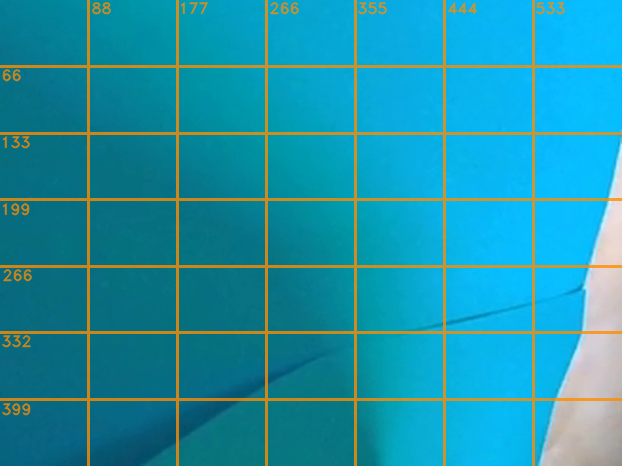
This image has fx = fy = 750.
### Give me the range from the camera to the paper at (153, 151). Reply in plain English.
The camera is 5.9 centimeters from the paper at (153, 151).

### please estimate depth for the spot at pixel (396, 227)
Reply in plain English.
The depth is 7.8 centimeters.

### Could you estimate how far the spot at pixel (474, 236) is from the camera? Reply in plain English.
Approximately 8.7 centimeters.

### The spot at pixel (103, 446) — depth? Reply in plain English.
It's roughly 6.4 centimeters from the lens.

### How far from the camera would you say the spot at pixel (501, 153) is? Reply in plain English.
It's about 8.5 centimeters away.

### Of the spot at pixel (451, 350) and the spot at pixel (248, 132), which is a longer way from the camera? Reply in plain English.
It's the spot at pixel (451, 350).

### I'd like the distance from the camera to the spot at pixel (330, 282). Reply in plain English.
It's about 7.5 centimeters away.

